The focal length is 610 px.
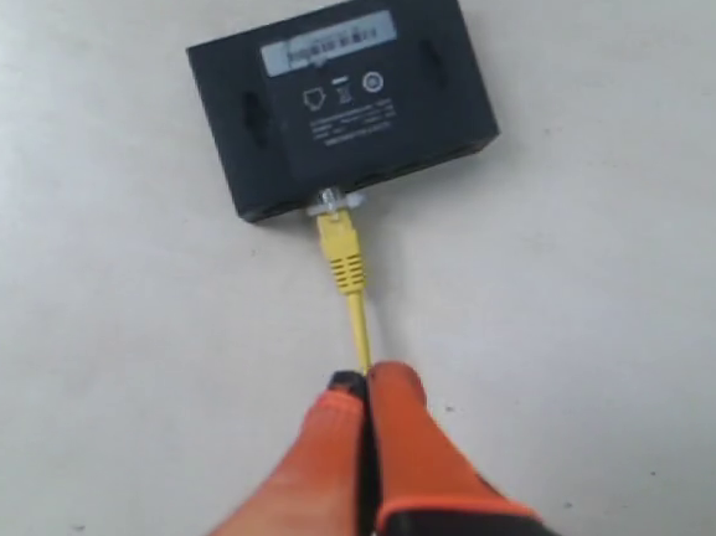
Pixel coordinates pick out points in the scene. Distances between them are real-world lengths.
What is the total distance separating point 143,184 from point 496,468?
152mm

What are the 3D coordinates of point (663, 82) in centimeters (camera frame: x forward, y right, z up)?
(21.4, 10.7, 6.5)

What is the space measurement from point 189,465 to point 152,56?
13.8 centimetres

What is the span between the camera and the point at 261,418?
206 millimetres

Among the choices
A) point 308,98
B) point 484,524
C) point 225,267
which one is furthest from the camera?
point 225,267

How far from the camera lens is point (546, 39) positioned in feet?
0.70

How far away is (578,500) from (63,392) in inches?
6.84

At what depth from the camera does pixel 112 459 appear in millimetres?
203

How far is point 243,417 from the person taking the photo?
206 millimetres

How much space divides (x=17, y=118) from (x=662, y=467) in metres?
0.24

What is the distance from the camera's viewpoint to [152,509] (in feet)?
0.67

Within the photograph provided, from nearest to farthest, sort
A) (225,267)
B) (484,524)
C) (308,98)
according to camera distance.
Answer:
(484,524)
(308,98)
(225,267)

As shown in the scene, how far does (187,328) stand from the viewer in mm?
206

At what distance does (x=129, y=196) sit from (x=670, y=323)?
18.9 centimetres

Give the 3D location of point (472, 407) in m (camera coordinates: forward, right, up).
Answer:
(0.208, 0.039, -0.047)

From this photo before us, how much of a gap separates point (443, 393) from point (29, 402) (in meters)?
0.14

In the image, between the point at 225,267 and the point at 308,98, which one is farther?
the point at 225,267

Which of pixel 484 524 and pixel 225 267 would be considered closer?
pixel 484 524

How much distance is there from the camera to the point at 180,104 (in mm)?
208

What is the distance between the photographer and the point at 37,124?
0.674 feet

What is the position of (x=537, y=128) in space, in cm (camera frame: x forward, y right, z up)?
(21.2, 6.3, 4.9)

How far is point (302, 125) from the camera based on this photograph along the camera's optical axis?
185 mm

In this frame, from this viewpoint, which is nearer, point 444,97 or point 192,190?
point 444,97
